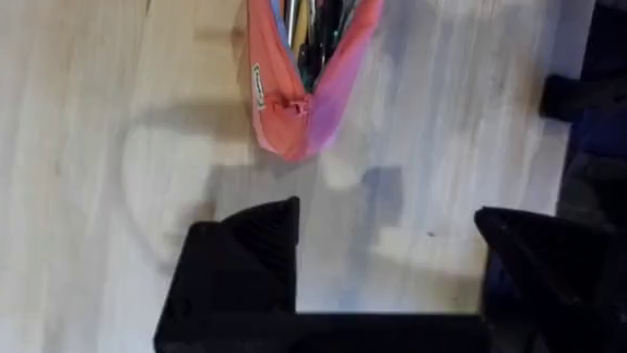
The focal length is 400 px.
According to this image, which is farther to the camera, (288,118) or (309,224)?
(309,224)

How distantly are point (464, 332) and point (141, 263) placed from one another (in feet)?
1.122

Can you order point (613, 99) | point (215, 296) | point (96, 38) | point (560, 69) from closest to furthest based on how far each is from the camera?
1. point (215, 296)
2. point (96, 38)
3. point (613, 99)
4. point (560, 69)

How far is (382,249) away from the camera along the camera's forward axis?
415mm

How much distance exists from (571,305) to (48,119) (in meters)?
0.397

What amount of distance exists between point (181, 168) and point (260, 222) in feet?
0.762

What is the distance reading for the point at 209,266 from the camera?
135 mm

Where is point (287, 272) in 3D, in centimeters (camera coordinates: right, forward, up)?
(-0.9, 13.7, -3.3)

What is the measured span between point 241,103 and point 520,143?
11.54 inches

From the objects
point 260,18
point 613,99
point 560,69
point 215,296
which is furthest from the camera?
point 560,69

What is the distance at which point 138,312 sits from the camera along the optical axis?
380 mm

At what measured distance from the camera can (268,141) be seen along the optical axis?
0.363 meters

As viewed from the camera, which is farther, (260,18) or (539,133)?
(539,133)

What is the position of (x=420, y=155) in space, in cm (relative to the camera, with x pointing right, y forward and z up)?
(10.9, 41.0, 2.1)

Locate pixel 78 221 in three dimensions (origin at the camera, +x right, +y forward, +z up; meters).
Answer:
(-0.218, 0.362, -0.041)

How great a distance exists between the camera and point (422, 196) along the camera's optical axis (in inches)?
16.35

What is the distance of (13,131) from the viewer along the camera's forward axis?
0.344m

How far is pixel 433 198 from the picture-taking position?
418mm

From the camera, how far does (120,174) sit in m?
0.363

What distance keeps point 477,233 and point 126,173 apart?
0.360 m

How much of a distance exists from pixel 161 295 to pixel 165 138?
15.2 centimetres

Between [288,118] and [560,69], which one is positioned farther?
[560,69]

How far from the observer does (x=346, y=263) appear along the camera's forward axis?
0.410m
